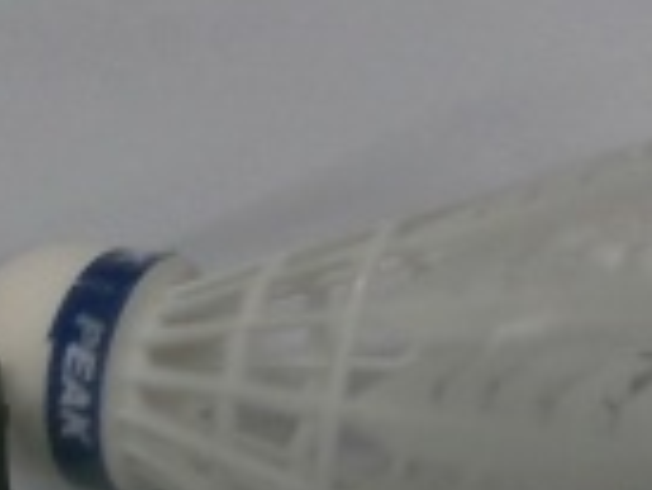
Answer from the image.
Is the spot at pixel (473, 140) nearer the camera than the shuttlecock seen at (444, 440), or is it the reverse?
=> Between the spot at pixel (473, 140) and the shuttlecock seen at (444, 440), the one more in the foreground is the shuttlecock seen at (444, 440).
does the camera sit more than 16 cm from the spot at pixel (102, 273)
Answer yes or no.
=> No
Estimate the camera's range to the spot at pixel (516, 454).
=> Measured from the camera, the spot at pixel (516, 454) is 7.1 cm away.
